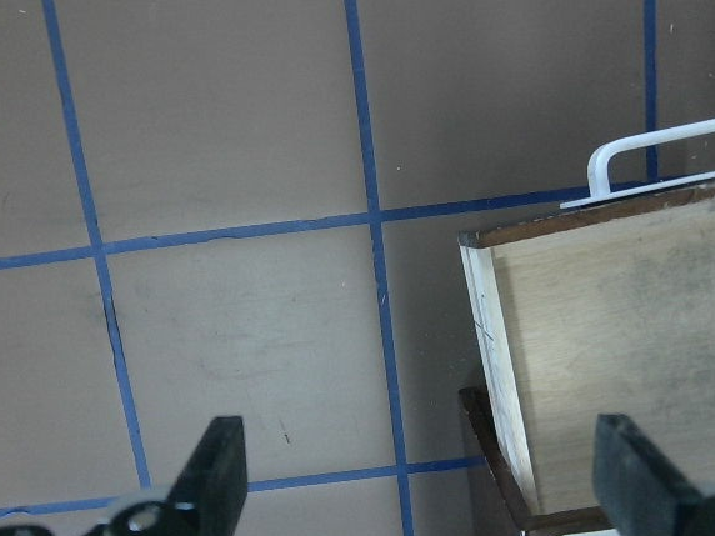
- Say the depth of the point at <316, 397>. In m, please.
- 0.528 meters
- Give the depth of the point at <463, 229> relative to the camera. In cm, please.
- 50.0 centimeters
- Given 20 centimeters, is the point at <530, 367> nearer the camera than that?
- Nope
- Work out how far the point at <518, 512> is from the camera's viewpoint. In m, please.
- 0.332 meters
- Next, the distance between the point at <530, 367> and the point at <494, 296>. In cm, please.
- 8.0 centimeters
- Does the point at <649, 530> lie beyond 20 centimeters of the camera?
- Nope
